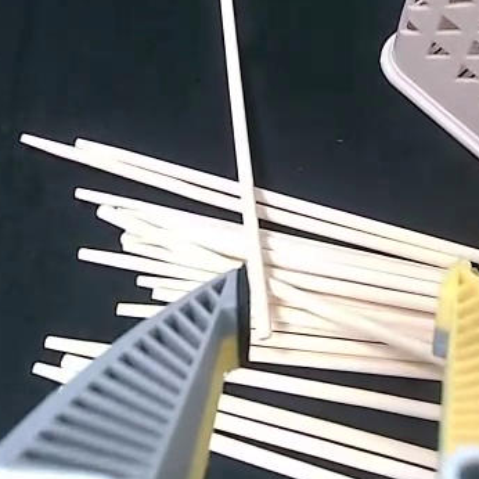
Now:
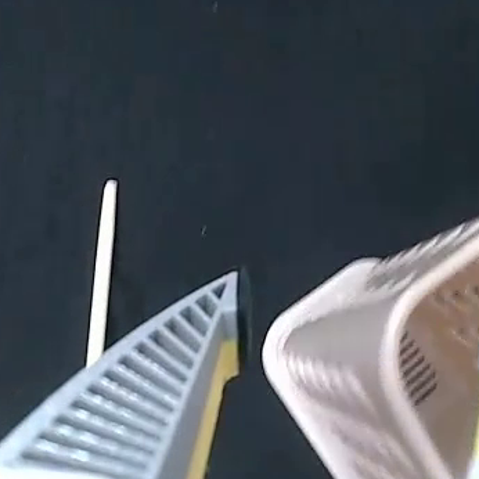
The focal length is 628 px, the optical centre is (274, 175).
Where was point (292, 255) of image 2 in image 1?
[391, 6]
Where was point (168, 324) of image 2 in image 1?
on the gripper
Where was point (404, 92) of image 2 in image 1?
out of view
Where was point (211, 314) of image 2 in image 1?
on the gripper
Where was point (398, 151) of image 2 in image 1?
out of view
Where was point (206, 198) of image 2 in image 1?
out of view
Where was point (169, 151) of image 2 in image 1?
out of view
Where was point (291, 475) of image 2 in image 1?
[428, 170]
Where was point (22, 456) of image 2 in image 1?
on the gripper
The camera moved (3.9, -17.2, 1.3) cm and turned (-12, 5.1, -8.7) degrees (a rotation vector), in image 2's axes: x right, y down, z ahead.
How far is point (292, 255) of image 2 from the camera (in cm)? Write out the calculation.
Same point in image 1: (391, 6)
Lens distortion: small
Corrected for the turn = (391, 6) rotated by (12, -5.1, 8.7) degrees = (377, -124)
Disparity in y = -124 - 255 = -379 px
Pixels from centre = -124 - 175 = -299 px
Depth = (focal length × move down - pixels from centre × move ahead) / disparity = (628 × (-17.2) - (-299) × 1.3) / (-379) = (-10801.6 - (-388.7)) / (-379) = -10412.9 / (-379) = 27.5 cm
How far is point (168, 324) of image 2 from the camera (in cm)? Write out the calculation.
Same point in image 1: it moves with the camera, so can't triangulate
Depth by eye ≈ 10.9 cm
